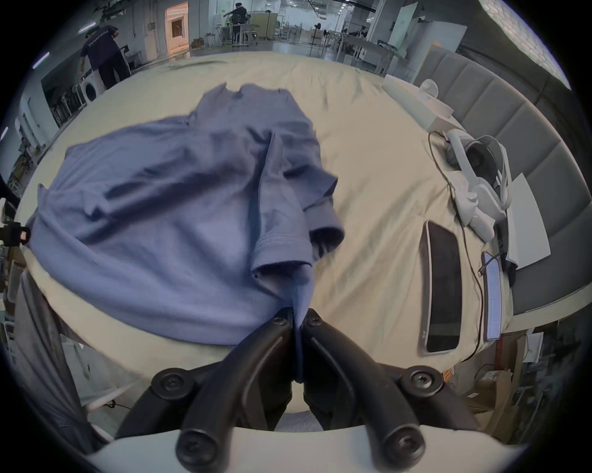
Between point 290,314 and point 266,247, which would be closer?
point 290,314

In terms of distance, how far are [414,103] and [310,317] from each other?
0.625 m

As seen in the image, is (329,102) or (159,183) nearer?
(159,183)

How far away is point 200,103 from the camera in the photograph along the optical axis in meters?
0.213

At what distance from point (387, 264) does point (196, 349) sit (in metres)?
0.191

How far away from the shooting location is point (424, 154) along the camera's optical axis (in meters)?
0.276

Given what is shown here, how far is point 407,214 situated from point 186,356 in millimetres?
277

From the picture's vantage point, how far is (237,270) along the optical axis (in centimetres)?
12.9

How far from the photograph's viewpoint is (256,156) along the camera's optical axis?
180 mm

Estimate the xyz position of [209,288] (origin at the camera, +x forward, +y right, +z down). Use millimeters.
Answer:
(125, -68, 41)

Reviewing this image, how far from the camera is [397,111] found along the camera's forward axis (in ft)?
1.166

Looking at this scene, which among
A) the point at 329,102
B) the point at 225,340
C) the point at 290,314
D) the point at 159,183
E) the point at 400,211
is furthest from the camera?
the point at 329,102

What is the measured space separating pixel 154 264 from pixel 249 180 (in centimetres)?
12.1

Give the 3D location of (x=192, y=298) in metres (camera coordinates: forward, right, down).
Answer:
(0.118, -0.081, 0.049)

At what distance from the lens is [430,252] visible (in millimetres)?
169

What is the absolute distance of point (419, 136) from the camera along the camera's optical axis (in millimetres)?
311

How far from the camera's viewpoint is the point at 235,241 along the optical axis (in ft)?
0.454

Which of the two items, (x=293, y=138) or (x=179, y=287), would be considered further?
(x=293, y=138)

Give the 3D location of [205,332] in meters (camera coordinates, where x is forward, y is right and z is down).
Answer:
(0.114, -0.071, 0.076)

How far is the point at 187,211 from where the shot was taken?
14.5 cm

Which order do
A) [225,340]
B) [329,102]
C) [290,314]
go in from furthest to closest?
[329,102] > [225,340] > [290,314]

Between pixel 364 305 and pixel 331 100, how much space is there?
0.387 meters

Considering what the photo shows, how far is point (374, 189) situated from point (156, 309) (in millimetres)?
259
